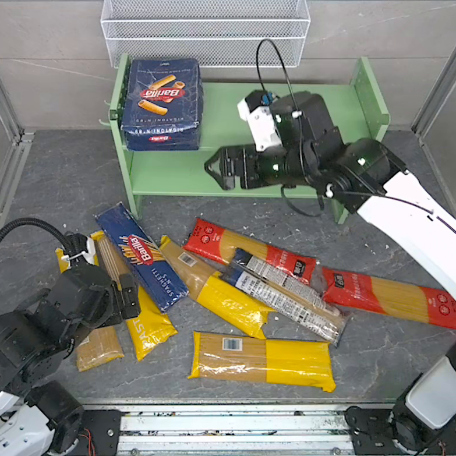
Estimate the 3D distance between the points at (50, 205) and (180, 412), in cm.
56.5
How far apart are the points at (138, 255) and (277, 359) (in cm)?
34.6
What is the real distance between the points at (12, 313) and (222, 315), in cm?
47.5
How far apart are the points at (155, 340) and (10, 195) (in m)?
0.56
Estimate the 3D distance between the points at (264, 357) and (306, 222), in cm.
34.3
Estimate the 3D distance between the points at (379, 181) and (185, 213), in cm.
61.6
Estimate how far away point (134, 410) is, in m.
0.78
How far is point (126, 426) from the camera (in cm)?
76.5
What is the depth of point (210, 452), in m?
0.74
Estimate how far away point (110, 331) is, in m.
0.84
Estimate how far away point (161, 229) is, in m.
1.02
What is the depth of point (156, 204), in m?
1.07
